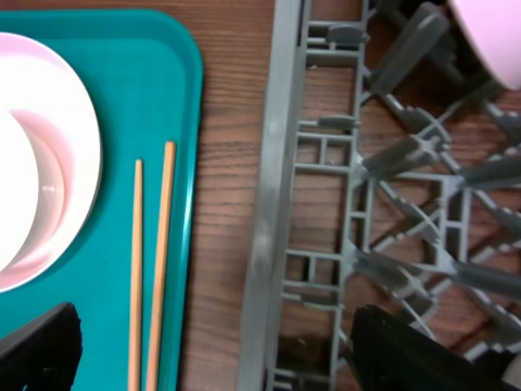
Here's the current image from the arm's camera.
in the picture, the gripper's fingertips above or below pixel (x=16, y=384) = above
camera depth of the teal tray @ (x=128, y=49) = 25.2 cm
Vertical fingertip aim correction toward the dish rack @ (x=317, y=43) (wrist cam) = up
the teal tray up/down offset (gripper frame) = up by 6.1 cm
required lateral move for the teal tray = left
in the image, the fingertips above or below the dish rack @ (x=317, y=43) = below
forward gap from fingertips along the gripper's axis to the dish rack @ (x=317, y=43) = 16.7 cm
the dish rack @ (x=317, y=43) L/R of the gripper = right
